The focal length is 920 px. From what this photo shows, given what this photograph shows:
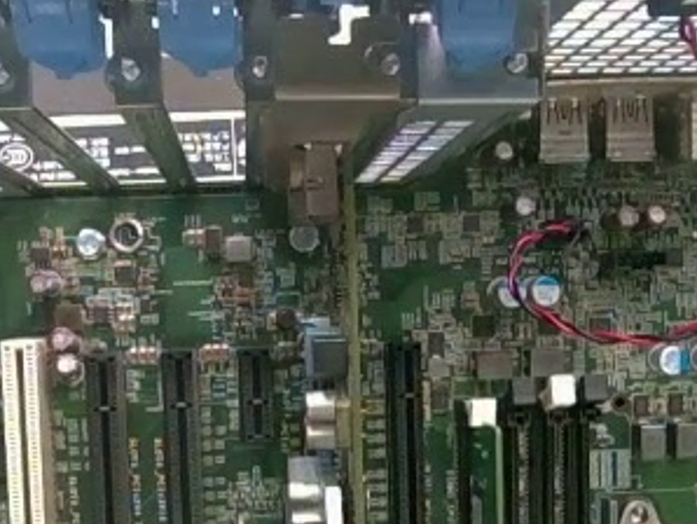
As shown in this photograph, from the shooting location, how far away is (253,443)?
0.25 metres

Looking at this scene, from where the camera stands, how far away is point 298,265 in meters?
0.26

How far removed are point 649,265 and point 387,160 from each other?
9.1 centimetres

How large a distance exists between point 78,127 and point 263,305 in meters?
0.10

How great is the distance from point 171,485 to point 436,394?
0.08 metres

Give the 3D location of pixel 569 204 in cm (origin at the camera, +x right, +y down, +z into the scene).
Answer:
(6.2, -1.6, 26.4)

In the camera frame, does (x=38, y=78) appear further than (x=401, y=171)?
No

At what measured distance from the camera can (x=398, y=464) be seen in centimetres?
25.5

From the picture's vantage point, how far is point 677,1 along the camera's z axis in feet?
0.43

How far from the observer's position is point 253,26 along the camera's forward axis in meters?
0.15

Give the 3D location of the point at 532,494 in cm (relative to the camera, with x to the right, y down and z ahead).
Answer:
(5.2, 6.6, 25.8)

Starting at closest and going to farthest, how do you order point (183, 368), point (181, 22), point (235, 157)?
point (181, 22) → point (235, 157) → point (183, 368)

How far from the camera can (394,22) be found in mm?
148

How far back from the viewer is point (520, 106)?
157 mm

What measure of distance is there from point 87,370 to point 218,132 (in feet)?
0.31

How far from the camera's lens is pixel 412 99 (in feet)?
0.49

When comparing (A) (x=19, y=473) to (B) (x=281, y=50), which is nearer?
(B) (x=281, y=50)

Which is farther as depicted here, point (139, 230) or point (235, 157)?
point (139, 230)

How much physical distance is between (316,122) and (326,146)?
0.063ft

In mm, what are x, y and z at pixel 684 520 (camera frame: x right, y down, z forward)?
(97, 75, 264)

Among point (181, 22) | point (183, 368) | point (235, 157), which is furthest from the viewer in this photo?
point (183, 368)

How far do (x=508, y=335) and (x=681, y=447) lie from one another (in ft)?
0.19

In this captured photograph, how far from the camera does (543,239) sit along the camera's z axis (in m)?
0.26
